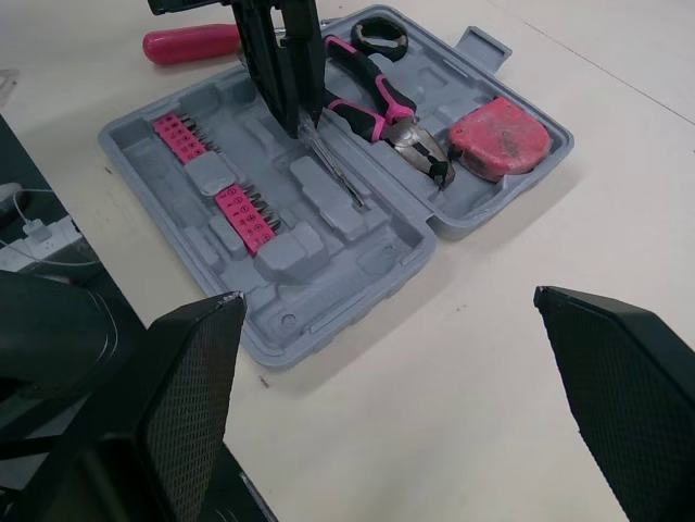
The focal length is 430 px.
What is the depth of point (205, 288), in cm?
22.9
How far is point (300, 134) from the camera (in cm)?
27.7
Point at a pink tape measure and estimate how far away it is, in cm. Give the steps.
Location: (502, 133)
Edges: (464, 117), (534, 167)
Span in pixels = √((534 − 464)² + (167 − 117)²) = 86 px
Actual span ≈ 5.8 cm
Distance from the camera = focal length × actual span ÷ span in pixels = 430 × 5.8 ÷ 86 = 29.0 cm
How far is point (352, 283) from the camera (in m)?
0.238
